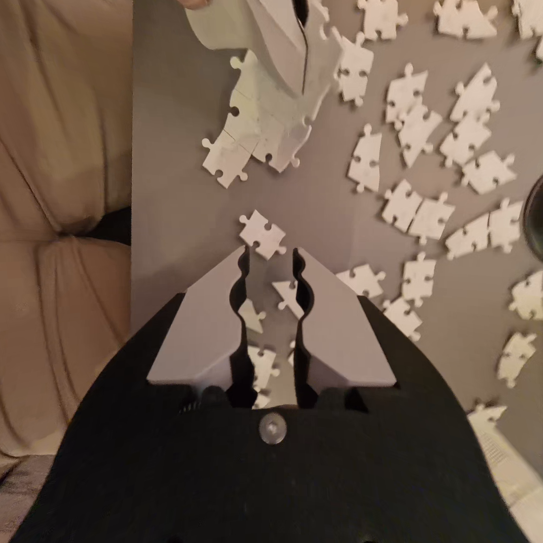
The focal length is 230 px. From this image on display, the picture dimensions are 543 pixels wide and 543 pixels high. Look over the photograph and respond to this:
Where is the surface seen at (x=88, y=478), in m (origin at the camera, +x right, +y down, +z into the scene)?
(-0.034, 0.039, 0.042)

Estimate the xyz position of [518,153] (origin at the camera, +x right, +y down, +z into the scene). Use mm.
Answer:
(192, -92, 177)

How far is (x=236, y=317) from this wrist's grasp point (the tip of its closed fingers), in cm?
7.8

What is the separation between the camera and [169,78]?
0.529ft

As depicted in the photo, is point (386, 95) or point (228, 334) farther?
point (386, 95)

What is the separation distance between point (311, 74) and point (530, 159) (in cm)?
19.1

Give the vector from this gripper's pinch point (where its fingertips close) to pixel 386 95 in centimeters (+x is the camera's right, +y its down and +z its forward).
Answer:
(8.4, -11.5, 1.6)

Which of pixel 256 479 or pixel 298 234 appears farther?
pixel 298 234

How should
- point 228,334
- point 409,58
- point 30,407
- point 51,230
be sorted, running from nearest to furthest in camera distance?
point 228,334 → point 409,58 → point 30,407 → point 51,230

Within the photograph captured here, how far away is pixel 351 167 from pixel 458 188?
8.7cm

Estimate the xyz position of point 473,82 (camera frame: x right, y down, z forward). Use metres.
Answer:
(0.148, -0.138, 0.167)

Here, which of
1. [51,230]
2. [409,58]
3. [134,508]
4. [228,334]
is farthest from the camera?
[51,230]

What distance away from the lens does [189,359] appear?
68 mm

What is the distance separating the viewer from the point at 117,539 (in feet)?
0.119

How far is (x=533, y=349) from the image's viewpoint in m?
0.194

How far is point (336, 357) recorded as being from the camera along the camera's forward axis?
69 mm

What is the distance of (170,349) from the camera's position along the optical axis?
71mm

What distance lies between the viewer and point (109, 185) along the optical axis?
257 mm

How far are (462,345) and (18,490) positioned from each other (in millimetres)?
1735

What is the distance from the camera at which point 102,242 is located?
0.914 feet

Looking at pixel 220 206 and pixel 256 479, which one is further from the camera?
pixel 220 206

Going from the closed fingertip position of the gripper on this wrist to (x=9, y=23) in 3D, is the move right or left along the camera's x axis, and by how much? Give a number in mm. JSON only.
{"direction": "left", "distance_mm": 209}

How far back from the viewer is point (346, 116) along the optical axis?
0.556ft

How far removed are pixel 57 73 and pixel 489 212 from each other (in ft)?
1.251

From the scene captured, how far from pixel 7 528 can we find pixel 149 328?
5.995 feet

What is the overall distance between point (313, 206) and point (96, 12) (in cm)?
27.3

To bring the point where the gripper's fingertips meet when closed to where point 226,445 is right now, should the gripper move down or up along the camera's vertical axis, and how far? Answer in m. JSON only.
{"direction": "down", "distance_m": 0.051}
